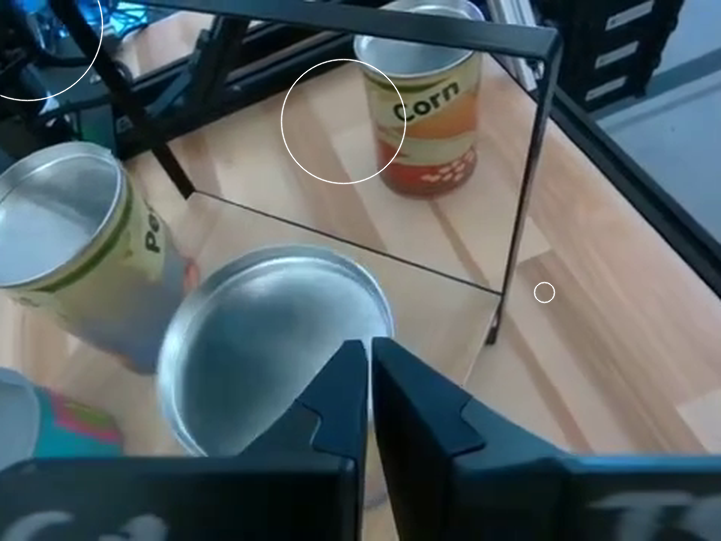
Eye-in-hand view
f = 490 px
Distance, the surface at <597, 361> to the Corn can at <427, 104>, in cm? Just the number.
14.8
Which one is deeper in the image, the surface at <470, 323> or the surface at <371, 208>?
surface at <371, 208>
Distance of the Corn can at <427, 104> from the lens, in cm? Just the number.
23.3
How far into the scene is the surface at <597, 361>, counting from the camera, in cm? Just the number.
24.3
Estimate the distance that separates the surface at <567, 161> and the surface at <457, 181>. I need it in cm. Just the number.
6.7
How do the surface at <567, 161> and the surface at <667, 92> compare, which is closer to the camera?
surface at <567, 161>
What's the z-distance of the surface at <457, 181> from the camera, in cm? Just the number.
29.5
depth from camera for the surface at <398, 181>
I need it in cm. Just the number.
29.4
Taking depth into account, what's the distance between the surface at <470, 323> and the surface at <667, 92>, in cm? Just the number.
135.9
